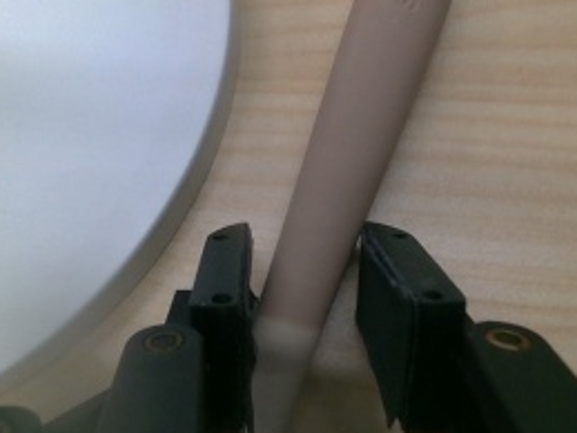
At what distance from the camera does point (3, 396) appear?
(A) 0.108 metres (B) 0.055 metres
A
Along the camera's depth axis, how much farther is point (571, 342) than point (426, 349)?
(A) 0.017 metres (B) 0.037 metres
B
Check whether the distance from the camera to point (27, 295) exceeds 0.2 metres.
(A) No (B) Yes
A
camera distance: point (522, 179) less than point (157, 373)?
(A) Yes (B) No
B
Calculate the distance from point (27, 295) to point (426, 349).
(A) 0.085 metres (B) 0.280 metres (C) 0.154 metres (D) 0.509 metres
A
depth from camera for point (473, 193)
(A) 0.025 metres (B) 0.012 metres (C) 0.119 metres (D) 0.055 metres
C
